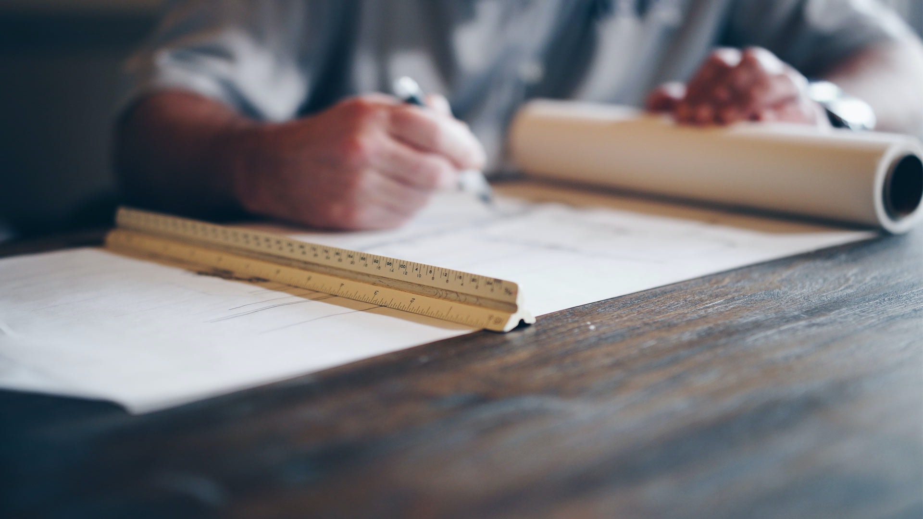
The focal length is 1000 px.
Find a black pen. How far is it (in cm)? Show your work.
Position in the image: (464, 177)
Edges: (400, 78), (489, 202)
Size in pixels = √((489 - 400)² + (202 - 78)²) = 153 px
Actual size ≈ 9.5 cm
Depth = focal length · actual size / size in pixels = 1000 · 9.5 / 153 = 62.1 cm
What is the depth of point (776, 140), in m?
0.575
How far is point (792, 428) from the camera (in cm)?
32.5
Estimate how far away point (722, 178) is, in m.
0.594
